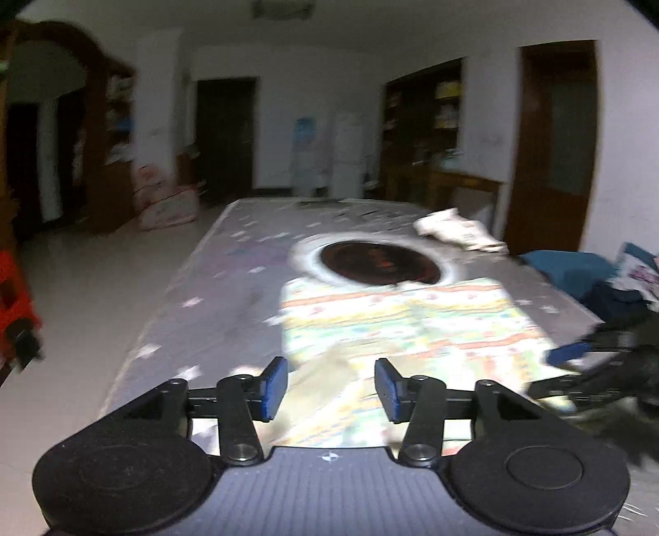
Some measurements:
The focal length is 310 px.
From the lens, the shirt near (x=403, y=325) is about 0.35 metres away.
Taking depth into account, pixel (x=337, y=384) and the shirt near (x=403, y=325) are 0.14 metres apart.
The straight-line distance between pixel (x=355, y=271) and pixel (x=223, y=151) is 4.64 metres.
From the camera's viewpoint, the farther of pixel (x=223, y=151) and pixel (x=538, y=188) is pixel (x=223, y=151).
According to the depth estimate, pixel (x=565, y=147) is 1.71 metres from the camera.
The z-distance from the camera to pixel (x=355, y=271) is 0.51 metres.
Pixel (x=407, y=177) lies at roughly 2.46 metres from the camera.
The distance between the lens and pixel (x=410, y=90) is 3.65 metres.
